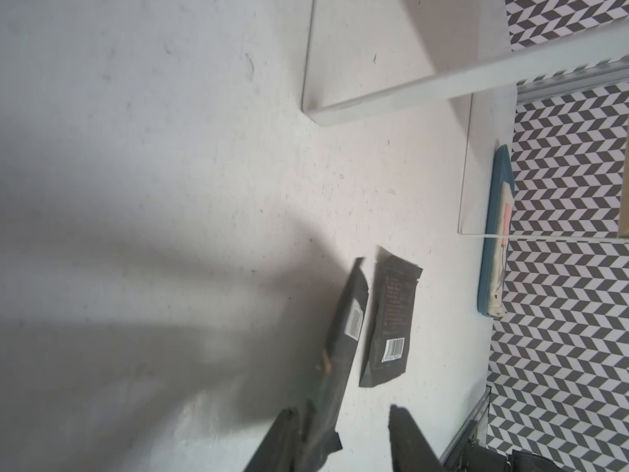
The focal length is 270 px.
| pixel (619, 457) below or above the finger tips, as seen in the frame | Below. |
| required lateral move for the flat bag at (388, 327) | Right. |
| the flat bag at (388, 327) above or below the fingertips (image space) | Above. |
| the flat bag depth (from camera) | 21.2 cm. |
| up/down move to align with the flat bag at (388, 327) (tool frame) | 5.4 cm down. |
